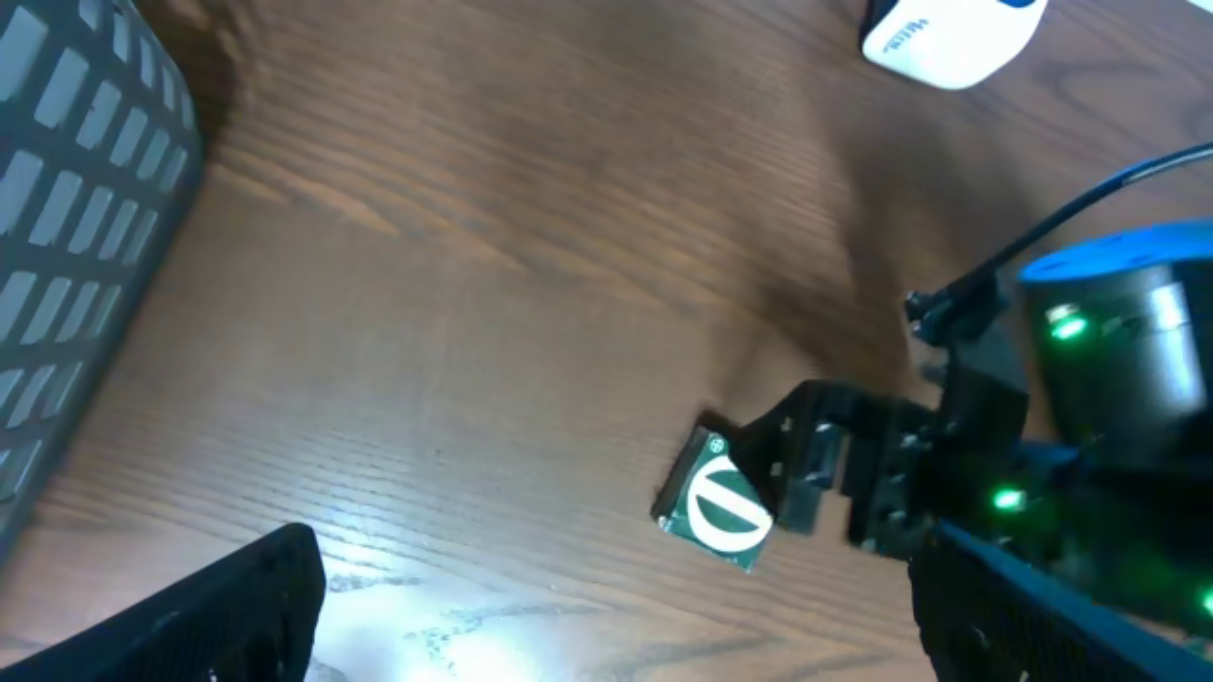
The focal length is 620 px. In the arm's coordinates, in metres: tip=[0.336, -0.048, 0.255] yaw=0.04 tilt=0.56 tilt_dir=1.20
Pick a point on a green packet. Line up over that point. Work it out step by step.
Green packet: pixel (709, 510)
Where the gripper would land: (496, 425)
Gap right in the picture ~ 0.119 m
Gap up in the picture ~ -0.048 m
Picture right, in the arm's axes = (cos(yaw), sin(yaw)) = (cos(0.04), sin(0.04)) = (0.999, 0.040)
Picture up, in the arm's axes = (-sin(yaw), cos(yaw)) = (-0.040, 0.999)
Move = gap right * picture right + gap up * picture up = 0.119 * (0.999, 0.040) + (-0.048) * (-0.040, 0.999) = (0.121, -0.043) m
New position = tip + move = (0.336, -0.048) + (0.121, -0.043) = (0.457, -0.091) m
Distance to move = sqrt(0.121**2 + (-0.043)**2) = 0.128 m
Lined up before the move (within 0.02 m)? 0.128 >= 0.02, so no
